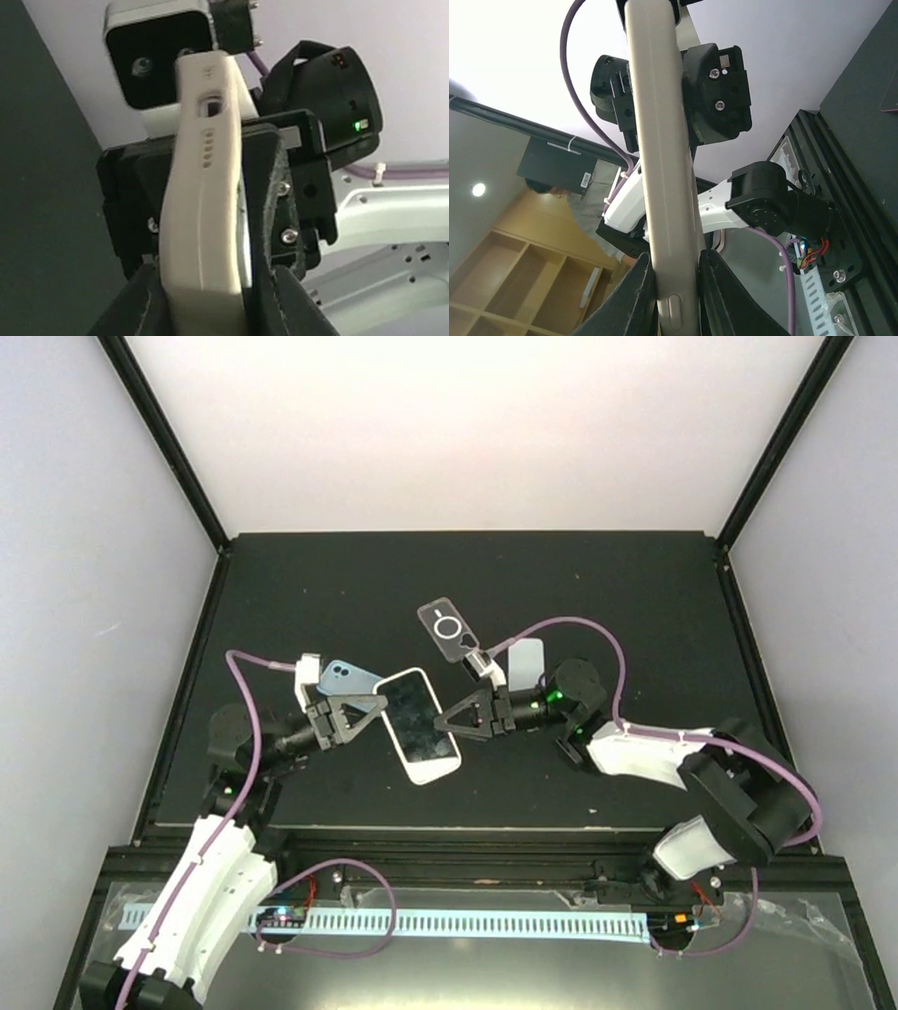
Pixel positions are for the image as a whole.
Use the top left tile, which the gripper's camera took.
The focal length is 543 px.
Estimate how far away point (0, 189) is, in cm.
51.8
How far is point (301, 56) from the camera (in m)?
0.344
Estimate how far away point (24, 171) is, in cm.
57.3
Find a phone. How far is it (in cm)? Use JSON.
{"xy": [211, 224], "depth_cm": 7.9}
